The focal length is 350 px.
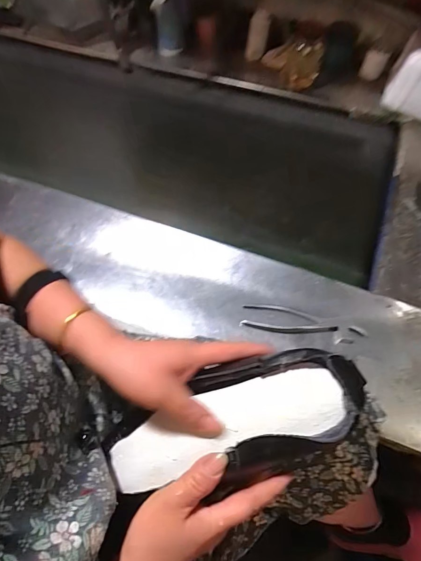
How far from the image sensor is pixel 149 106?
3.285ft

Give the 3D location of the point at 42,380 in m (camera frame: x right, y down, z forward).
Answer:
(-0.142, 0.084, 0.276)

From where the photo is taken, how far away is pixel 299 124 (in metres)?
0.895

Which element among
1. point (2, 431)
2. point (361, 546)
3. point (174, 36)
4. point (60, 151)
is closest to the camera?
point (2, 431)

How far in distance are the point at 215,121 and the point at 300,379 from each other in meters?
0.867

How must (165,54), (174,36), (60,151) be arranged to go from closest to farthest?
(165,54) → (174,36) → (60,151)

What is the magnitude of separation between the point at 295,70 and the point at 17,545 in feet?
3.421

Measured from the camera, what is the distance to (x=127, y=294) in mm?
606

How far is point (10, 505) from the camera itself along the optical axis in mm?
211

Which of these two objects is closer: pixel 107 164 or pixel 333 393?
pixel 333 393

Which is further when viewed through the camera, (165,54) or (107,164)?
(107,164)

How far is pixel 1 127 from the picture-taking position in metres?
1.240

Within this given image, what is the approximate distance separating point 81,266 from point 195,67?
637 millimetres

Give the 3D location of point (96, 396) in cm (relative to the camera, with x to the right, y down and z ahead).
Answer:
(-14.1, 14.4, 40.8)

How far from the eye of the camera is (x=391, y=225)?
708 millimetres

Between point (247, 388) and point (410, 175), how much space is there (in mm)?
684

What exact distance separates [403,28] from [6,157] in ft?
4.388

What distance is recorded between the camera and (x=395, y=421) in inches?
20.31

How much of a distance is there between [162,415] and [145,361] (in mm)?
61

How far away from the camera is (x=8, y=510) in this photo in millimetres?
209

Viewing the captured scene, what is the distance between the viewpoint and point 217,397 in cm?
31.2

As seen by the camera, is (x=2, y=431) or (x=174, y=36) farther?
(x=174, y=36)

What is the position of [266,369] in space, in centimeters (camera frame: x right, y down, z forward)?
(4.8, 7.9, 30.3)
